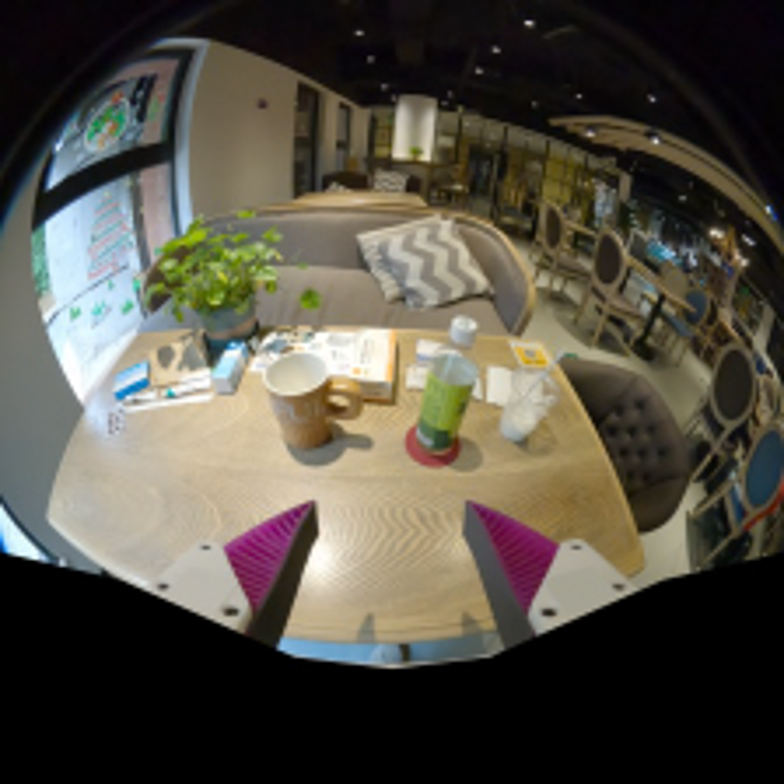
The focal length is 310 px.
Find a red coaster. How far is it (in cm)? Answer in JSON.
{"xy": [435, 460], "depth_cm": 46.5}
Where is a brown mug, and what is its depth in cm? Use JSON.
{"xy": [302, 397], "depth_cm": 37.0}
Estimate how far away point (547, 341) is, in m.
2.135
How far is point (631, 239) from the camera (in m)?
3.841
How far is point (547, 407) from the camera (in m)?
0.435
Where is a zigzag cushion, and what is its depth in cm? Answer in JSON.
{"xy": [421, 257], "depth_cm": 122.0}
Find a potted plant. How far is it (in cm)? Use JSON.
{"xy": [218, 271], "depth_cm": 47.0}
